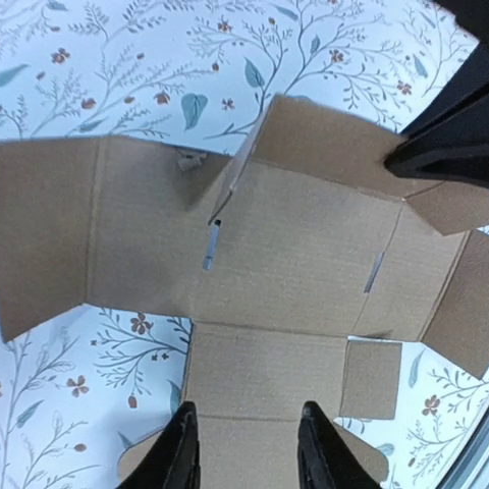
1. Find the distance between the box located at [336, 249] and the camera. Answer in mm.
Around 198 mm.
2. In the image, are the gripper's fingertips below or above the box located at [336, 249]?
The gripper's fingertips appear below the box located at [336, 249] in the image.
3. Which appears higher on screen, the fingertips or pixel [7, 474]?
The fingertips are higher in the shot.
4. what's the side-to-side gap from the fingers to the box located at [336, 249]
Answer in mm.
Approximately 51 mm right.
